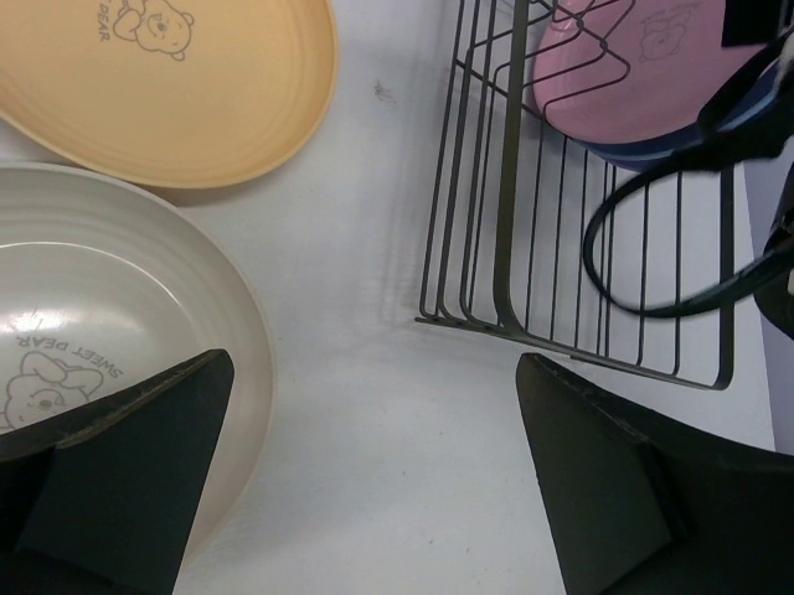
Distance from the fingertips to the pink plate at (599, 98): 33.6 cm.
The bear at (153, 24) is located 23.6 cm from the end effector's fingertips.
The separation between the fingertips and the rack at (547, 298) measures 30.5 cm.
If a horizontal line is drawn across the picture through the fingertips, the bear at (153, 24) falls above it.
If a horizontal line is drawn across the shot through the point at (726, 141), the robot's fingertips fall below it.
